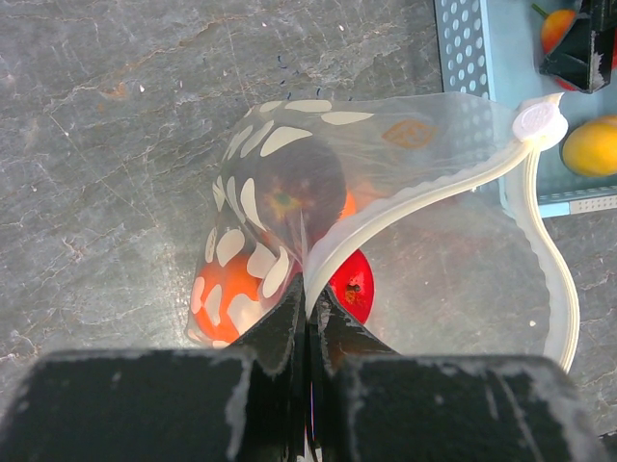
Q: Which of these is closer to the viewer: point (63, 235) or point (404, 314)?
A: For point (63, 235) versus point (404, 314), closer to the camera is point (63, 235).
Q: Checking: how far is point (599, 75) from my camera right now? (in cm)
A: In camera coordinates, point (599, 75) has a depth of 31.3 cm.
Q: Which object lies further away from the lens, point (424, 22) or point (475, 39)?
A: Between point (475, 39) and point (424, 22), the one that lies farther from the camera is point (424, 22).
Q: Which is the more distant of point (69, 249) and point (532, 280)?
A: Comparing point (532, 280) and point (69, 249), the more distant object is point (532, 280).
